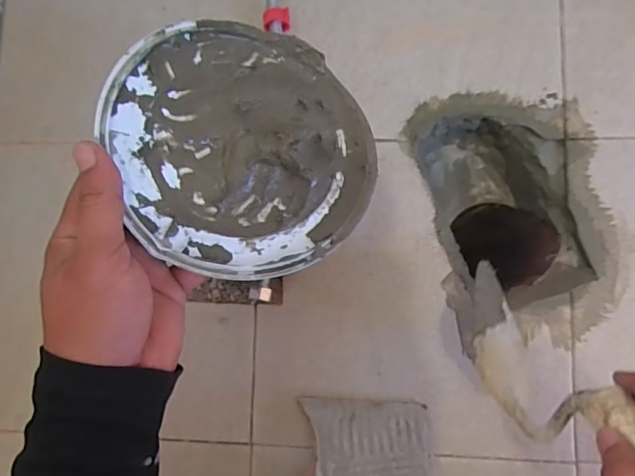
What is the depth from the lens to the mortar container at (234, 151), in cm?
29.9
